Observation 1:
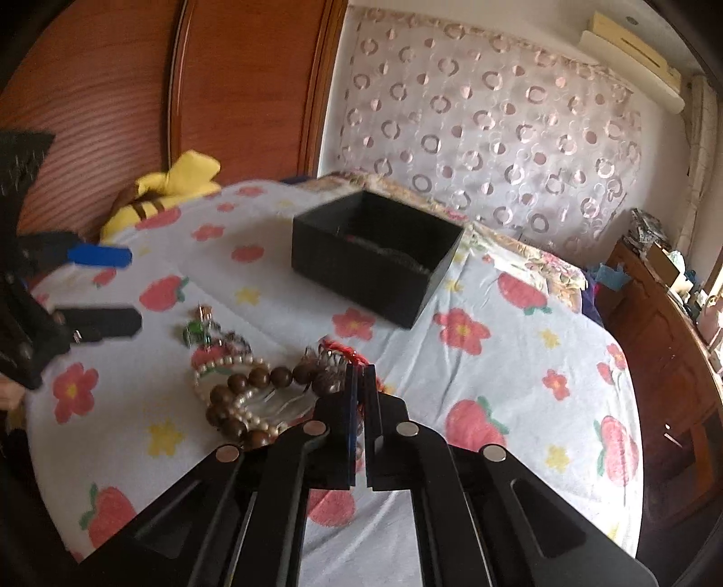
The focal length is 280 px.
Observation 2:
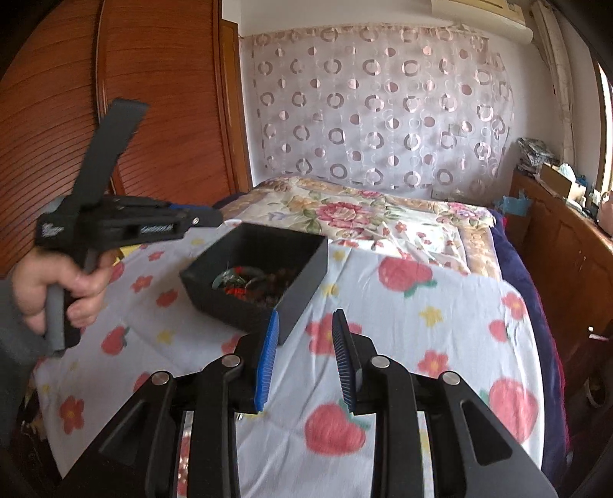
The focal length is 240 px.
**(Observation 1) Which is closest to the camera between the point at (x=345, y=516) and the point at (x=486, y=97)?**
Looks like the point at (x=345, y=516).

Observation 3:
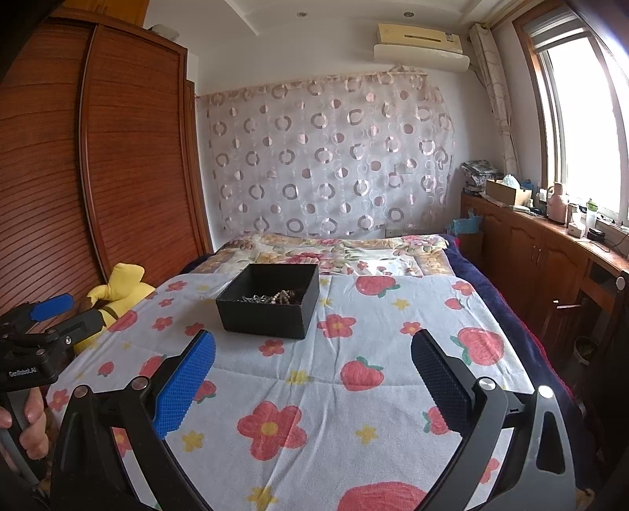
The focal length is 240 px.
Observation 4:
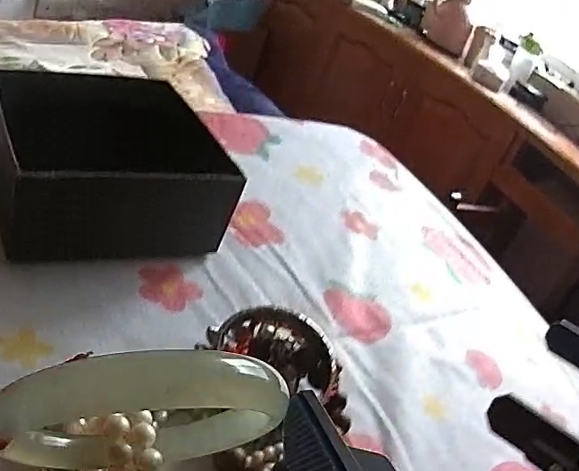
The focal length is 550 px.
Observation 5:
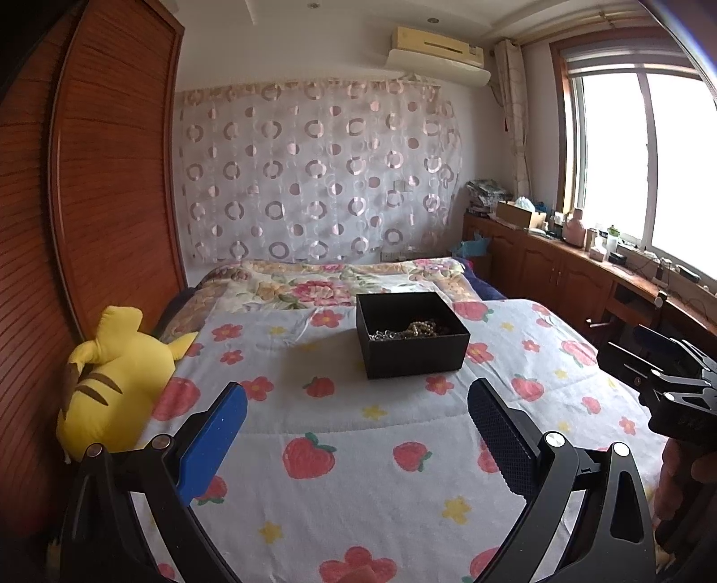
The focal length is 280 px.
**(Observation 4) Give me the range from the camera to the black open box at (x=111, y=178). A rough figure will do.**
Roughly 0.25 m from the viewpoint.

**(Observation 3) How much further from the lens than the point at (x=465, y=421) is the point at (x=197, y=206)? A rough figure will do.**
My estimate is 1.29 m.

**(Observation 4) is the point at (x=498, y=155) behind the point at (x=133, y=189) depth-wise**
Yes.

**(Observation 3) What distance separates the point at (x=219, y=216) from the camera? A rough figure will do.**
Roughly 2.30 m from the viewpoint.

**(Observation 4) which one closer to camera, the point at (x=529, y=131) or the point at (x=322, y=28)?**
Pretty sure it's the point at (x=529, y=131).

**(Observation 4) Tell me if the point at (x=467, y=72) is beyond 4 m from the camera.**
No.

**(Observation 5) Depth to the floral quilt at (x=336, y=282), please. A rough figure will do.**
The floral quilt at (x=336, y=282) sits about 1.33 m away.

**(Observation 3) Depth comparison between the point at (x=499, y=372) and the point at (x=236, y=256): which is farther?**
The point at (x=236, y=256), by depth.

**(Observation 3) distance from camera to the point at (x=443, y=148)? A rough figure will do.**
Estimated at 1.74 m.

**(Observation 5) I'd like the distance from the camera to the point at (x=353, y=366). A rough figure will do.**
Maybe 0.35 m.

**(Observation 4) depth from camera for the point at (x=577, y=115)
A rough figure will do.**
Maybe 1.53 m.

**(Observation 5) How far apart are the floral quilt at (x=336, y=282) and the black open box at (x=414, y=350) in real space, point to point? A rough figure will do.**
It's about 1.04 m.

